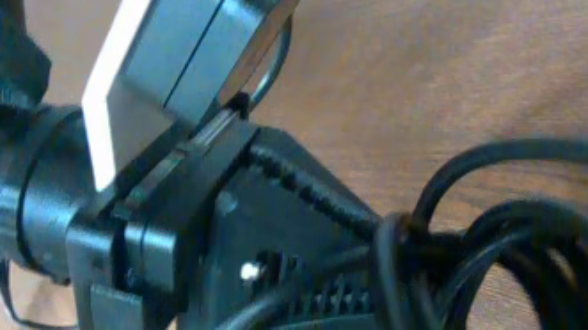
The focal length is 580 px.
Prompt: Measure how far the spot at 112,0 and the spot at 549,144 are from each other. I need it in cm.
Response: 82.5 centimeters

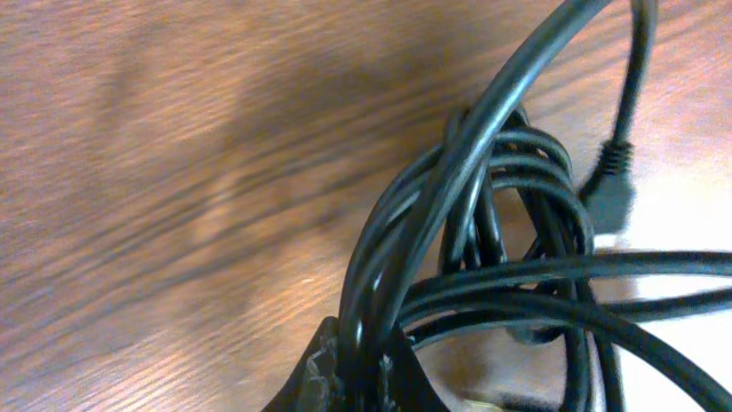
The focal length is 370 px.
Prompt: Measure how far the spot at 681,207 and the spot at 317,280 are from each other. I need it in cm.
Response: 18.9 centimeters

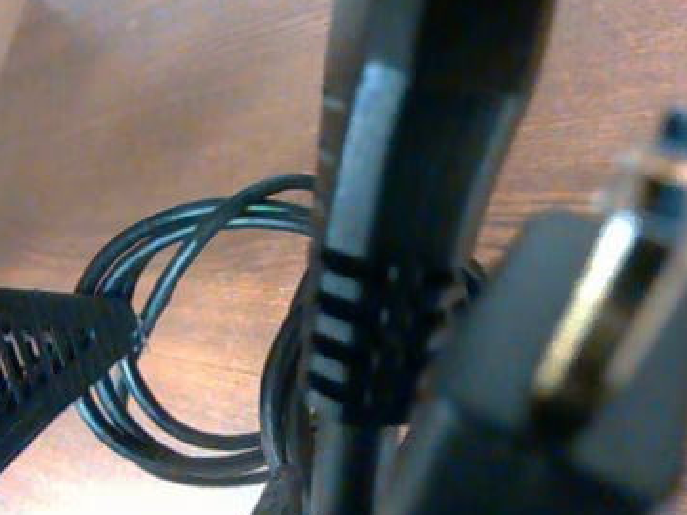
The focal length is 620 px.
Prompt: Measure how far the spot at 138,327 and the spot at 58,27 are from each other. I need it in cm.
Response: 72.8 centimeters

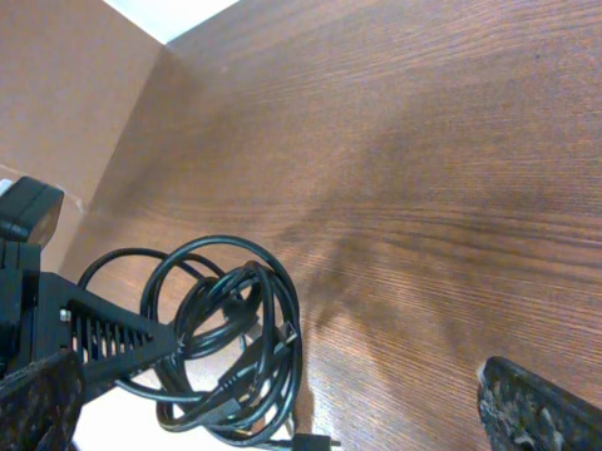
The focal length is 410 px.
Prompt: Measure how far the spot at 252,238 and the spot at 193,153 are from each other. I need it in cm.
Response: 24.1 centimeters

